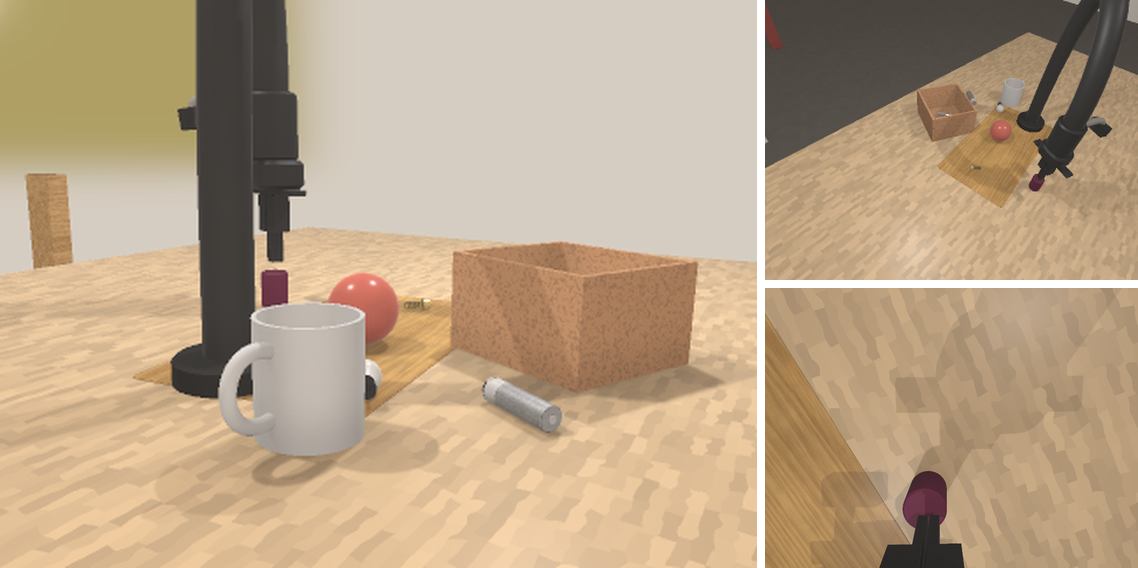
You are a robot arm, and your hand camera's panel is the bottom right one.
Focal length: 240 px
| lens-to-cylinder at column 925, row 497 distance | 16 cm. |
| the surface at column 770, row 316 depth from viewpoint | 18 cm. |
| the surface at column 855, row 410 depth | 19 cm. |
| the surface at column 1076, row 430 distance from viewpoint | 20 cm. |
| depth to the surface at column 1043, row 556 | 22 cm. |
